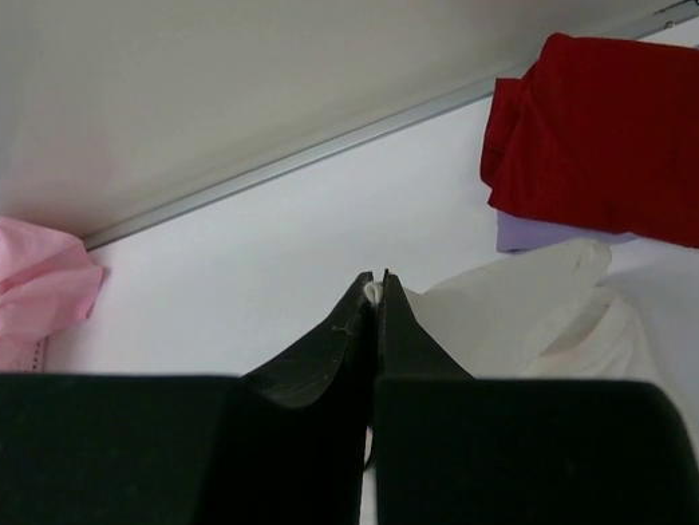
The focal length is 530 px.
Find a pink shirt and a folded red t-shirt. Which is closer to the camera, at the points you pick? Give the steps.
Pink shirt: at (34, 289), depth ≈ 67.5 cm
Folded red t-shirt: at (615, 134), depth ≈ 49.5 cm
Depths: 49.5 < 67.5
Closer to the camera: folded red t-shirt
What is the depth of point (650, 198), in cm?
47.6
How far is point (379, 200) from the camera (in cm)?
63.8
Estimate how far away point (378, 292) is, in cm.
13.0
